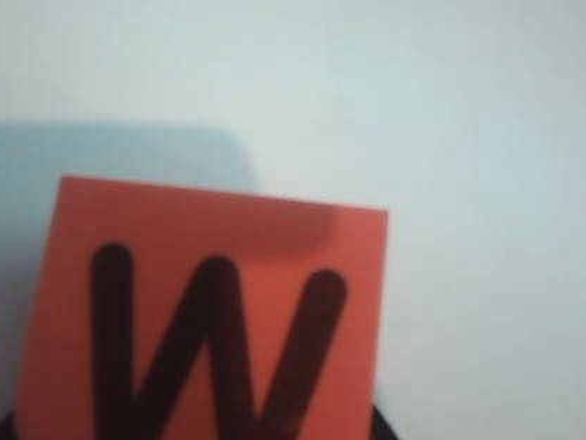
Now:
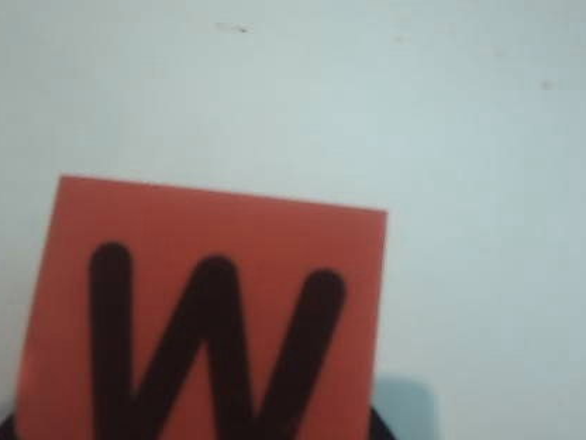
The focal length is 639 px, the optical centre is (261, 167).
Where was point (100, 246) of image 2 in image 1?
moved
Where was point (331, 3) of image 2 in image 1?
out of view
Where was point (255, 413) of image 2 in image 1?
moved
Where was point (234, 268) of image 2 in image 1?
moved
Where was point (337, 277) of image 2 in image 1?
moved
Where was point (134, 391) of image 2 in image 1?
on the gripper
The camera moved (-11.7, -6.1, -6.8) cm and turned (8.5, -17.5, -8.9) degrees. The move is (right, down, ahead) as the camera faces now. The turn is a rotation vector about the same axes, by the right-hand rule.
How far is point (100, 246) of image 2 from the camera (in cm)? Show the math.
Same point in image 1: it moved, so can't triangulate
Estimated depth: about 9.6 cm
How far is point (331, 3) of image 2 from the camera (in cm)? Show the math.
Same point in image 1: out of view, so can't triangulate
Estimated depth: about 27.2 cm
